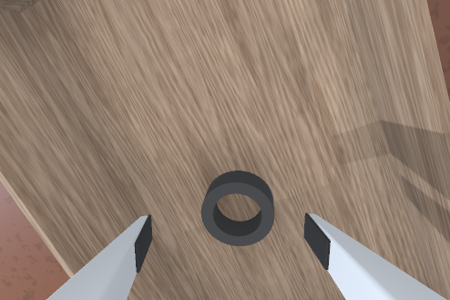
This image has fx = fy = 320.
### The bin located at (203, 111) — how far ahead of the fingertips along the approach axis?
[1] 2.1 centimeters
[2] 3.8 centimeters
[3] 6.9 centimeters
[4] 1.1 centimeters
[2] 3.8 centimeters

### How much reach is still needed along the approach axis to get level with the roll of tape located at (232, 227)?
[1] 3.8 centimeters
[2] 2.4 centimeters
[1] 3.8 centimeters

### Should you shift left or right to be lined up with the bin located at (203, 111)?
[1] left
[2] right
[1] left

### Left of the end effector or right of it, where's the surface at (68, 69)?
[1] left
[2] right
[1] left

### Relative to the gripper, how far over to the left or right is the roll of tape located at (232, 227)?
right: 0.6 centimeters

